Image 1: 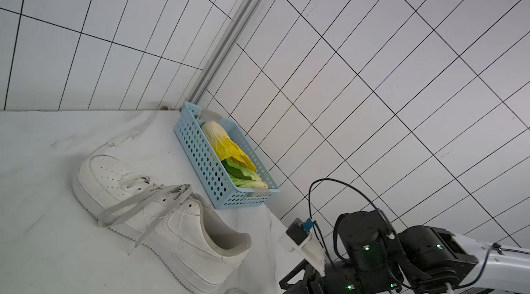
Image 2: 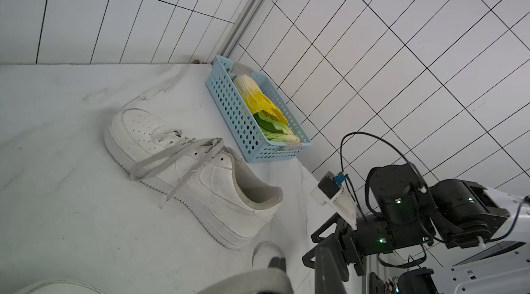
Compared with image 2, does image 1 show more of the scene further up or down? Up
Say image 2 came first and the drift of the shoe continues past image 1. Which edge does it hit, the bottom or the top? The bottom
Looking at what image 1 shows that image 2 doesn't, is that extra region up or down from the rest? Up
